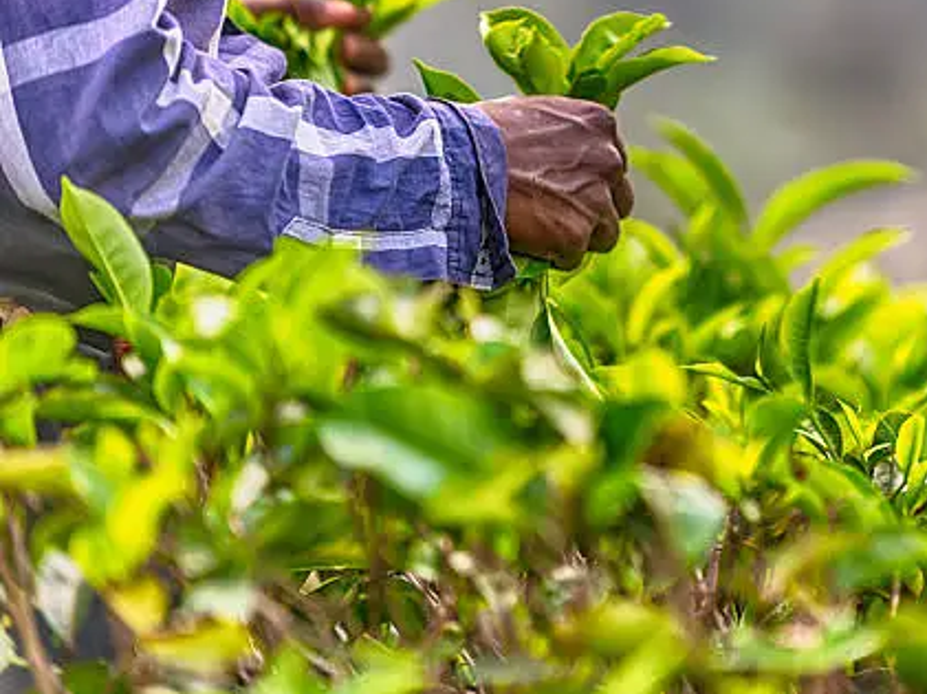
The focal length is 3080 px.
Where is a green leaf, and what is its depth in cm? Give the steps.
Location: (820, 194)
Edge pixels: (754, 230), (903, 166)
Size in the image = √((903 - 754)² + (230 - 166)²) = 162 px
Actual size ≈ 9.9 cm
Depth = focal length × actual size / size in the image = 3080 × 9.9 / 162 = 188.2 cm
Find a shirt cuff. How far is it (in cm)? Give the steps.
Location: (487, 201)
Edge pixels: (474, 109), (492, 289)
Size in the image = √((492 - 474)² + (289 - 109)²) = 181 px
Actual size ≈ 9.1 cm
Depth = focal length × actual size / size in the image = 3080 × 9.1 / 181 = 154.9 cm
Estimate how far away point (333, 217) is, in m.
1.512
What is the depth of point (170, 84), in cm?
147.0
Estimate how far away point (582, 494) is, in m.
1.181
